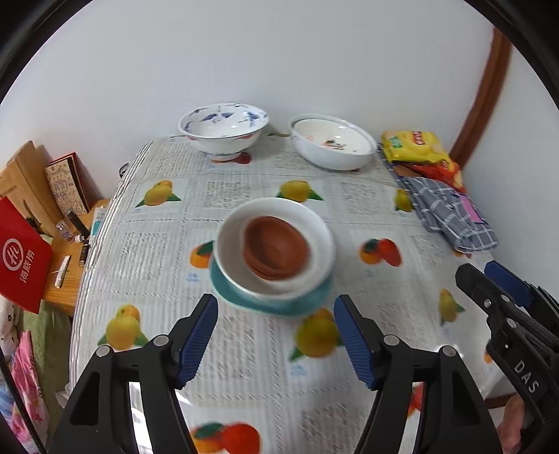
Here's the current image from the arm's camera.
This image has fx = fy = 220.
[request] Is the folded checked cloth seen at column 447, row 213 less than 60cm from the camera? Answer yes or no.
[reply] yes
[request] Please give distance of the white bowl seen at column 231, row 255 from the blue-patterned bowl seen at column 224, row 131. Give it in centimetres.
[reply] 35.7cm
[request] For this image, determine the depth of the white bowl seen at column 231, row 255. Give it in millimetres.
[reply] 215mm
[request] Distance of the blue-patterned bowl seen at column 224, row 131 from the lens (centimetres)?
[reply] 43.7cm
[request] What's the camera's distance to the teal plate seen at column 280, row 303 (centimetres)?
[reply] 21.0cm
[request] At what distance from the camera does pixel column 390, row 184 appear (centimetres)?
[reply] 42.8cm
